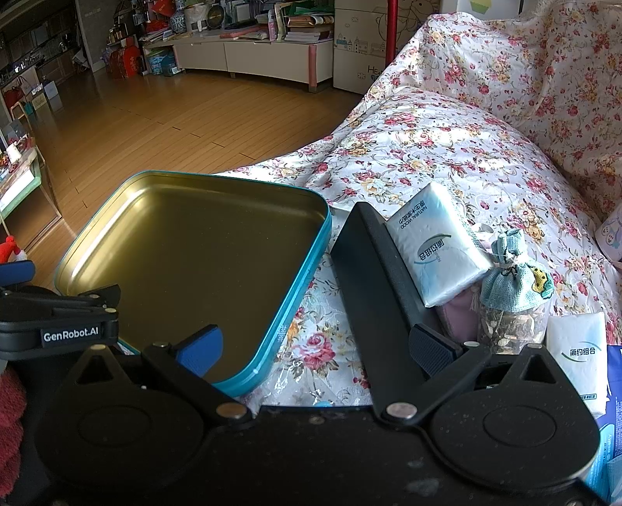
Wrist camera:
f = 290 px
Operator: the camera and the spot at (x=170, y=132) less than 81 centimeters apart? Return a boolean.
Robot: false
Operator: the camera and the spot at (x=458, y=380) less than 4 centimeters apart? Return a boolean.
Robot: false
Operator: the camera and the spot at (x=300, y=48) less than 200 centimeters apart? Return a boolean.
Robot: true
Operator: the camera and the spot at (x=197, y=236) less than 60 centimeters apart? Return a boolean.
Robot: true
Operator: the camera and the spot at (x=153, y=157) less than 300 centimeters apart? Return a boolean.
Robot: true
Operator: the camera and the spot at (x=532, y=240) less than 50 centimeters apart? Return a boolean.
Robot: true
